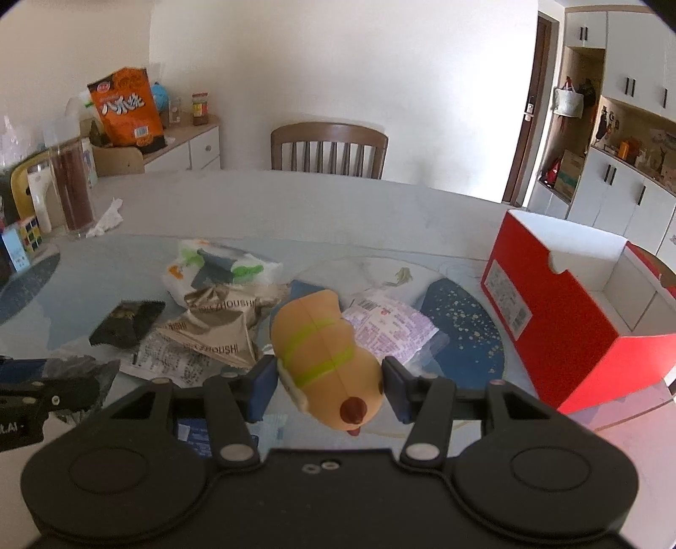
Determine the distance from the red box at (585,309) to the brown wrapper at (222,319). Best guess: 11.5 in.
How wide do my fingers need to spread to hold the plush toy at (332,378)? 1.5 in or so.
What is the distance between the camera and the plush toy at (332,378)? Maybe 5.0 in.
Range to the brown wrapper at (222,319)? 9.0 in from the camera.
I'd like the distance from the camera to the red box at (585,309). Looks like 7.7 in.
